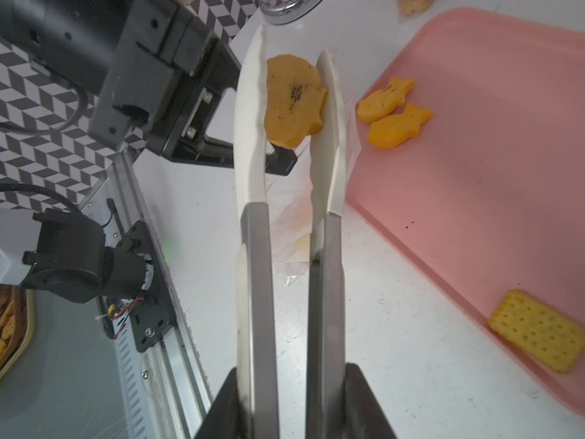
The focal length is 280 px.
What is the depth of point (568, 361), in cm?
17.5
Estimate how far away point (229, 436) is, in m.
0.067
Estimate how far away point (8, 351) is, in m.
0.480
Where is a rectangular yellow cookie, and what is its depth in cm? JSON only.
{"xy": [538, 330], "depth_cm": 18.6}
